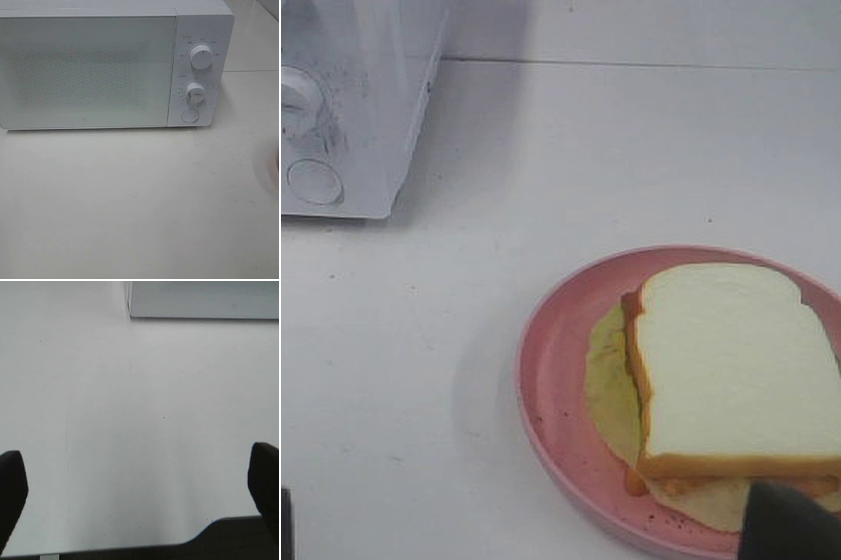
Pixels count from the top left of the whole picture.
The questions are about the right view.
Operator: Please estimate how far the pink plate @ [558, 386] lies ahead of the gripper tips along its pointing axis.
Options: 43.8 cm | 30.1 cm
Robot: 30.1 cm
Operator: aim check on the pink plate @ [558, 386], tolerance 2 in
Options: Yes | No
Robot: No
